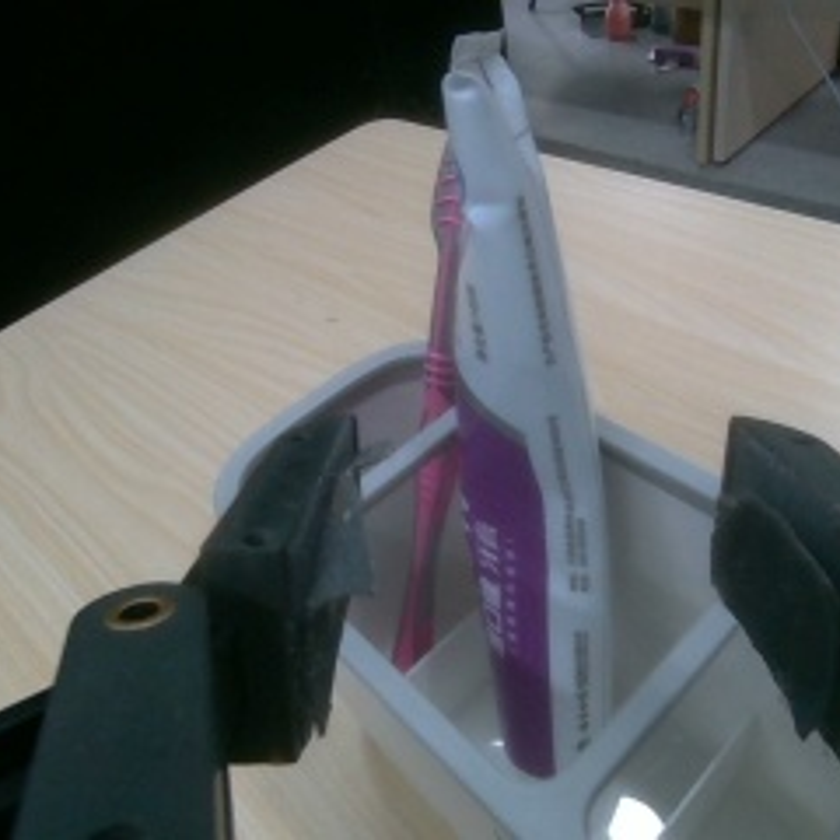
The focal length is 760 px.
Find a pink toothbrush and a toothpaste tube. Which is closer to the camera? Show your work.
Pink toothbrush: at (425, 544), depth: about 20.0 cm
Toothpaste tube: at (526, 428), depth: about 15.6 cm
Compare the depths: 15.6 < 20.0
Closer to the camera: toothpaste tube
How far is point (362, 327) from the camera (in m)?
0.409
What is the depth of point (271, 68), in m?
0.600
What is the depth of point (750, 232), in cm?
41.3
